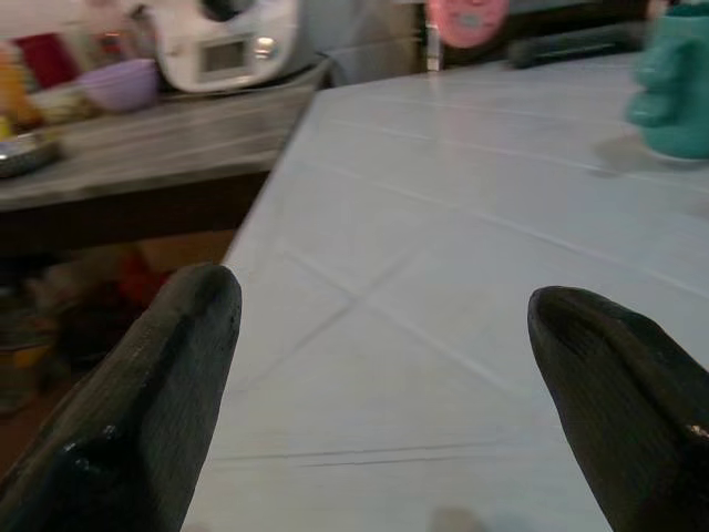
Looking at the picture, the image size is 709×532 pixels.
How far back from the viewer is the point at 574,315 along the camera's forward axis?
3.27 inches

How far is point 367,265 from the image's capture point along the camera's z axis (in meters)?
0.265

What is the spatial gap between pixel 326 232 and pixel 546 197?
153mm

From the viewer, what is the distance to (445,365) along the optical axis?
18.8cm

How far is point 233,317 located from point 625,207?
26.8cm

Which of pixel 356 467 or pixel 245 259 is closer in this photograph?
pixel 356 467

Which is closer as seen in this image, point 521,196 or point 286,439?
point 286,439

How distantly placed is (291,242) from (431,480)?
0.641 feet

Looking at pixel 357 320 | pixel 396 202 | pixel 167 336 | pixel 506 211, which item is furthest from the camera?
pixel 396 202

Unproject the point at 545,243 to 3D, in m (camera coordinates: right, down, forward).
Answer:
(0.111, -0.011, 0.255)

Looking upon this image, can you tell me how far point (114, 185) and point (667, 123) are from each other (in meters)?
0.533

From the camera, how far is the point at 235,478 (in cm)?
15.8

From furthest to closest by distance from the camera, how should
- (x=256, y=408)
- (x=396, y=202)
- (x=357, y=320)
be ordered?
(x=396, y=202) → (x=357, y=320) → (x=256, y=408)

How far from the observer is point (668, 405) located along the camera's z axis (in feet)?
0.197

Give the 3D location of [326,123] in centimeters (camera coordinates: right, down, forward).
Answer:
(-3.4, -17.8, 57.1)

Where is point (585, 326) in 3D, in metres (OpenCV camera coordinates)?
(0.041, 0.011, 0.079)

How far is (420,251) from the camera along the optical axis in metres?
0.270

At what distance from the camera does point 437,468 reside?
0.149 metres

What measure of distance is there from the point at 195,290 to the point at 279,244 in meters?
0.226

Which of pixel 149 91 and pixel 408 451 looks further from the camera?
pixel 149 91

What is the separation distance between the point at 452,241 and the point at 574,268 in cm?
7.1

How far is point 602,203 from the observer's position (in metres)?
0.283

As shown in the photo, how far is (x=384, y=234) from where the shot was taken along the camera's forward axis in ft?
0.968
